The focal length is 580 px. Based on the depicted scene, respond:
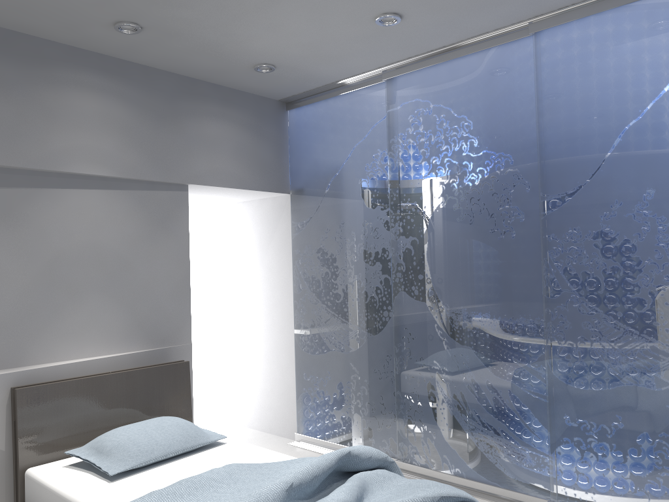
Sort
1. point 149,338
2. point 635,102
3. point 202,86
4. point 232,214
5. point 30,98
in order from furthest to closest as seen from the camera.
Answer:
point 232,214 > point 202,86 > point 149,338 > point 30,98 > point 635,102

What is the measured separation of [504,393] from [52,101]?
3.11 m

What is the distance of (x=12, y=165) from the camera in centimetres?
315

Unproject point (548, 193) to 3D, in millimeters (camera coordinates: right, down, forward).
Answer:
(1178, -318, 3189)

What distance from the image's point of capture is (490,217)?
345 cm

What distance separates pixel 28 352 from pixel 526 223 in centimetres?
289

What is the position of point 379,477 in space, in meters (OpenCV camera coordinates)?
(0.20, 0.98, 2.50)

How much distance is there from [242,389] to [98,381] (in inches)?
79.0

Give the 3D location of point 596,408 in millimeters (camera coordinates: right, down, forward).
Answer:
(1366, 822, 3017)

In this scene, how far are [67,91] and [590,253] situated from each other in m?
3.07

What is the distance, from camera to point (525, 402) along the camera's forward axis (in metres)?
3.31

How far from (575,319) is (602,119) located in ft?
3.45

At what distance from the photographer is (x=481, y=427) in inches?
138

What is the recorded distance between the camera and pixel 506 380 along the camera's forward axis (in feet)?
11.1

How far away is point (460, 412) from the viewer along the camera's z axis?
11.8 ft

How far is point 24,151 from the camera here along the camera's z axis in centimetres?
320

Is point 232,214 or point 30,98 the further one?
point 232,214

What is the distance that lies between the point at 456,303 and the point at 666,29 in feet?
5.99

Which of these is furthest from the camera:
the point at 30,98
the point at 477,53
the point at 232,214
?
the point at 232,214

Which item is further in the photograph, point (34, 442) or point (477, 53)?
point (477, 53)

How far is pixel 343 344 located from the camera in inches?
169

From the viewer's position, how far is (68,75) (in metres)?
3.40

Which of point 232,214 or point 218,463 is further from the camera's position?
point 232,214
